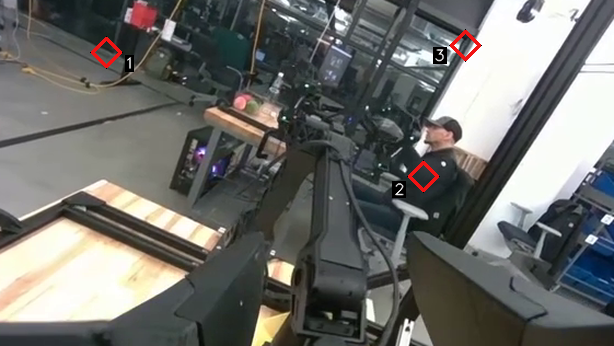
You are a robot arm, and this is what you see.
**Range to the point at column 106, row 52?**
4.99m.

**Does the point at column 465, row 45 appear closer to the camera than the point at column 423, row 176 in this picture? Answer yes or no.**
No.

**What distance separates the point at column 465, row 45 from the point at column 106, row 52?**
4.84m.

